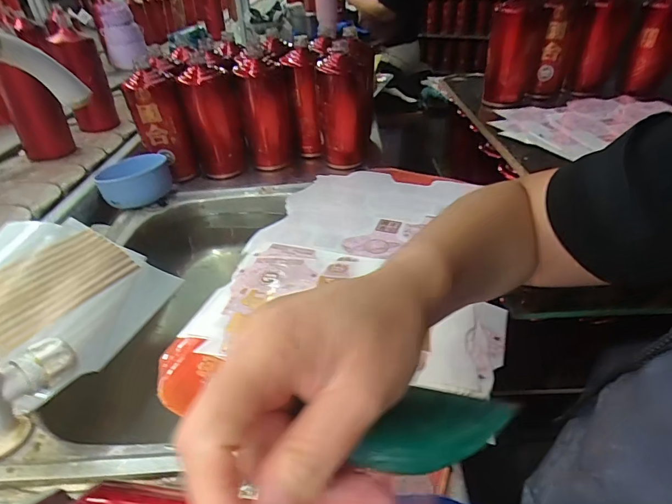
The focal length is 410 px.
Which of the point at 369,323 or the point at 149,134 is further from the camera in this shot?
the point at 149,134

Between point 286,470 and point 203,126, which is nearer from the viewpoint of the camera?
point 286,470

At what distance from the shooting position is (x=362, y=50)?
740mm

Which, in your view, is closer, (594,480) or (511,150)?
(594,480)

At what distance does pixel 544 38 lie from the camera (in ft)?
2.46

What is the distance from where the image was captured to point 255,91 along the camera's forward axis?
0.65 metres

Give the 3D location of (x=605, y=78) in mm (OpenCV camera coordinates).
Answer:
(520, -335, 799)

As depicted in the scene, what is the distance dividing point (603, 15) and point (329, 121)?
50.7 cm

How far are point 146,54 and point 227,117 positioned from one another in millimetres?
587

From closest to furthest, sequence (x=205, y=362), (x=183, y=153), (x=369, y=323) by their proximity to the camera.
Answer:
(x=369, y=323), (x=205, y=362), (x=183, y=153)

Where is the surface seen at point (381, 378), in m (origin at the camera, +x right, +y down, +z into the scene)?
(0.017, 0.047, 0.154)

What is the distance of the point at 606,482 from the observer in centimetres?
20.8

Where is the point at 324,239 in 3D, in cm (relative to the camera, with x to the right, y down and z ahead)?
(-1.5, -1.6, 54.3)

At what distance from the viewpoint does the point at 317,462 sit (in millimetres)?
138

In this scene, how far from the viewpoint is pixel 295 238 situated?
1.809 feet

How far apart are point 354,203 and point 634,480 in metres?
0.46

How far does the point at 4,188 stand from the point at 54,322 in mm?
310

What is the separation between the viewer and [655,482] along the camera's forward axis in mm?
186

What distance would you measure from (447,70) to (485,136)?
1804 millimetres

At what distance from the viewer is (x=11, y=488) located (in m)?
0.31

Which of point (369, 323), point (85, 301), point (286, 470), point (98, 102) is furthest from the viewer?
point (98, 102)

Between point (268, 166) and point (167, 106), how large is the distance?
19.2cm

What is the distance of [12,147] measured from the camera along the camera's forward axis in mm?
693
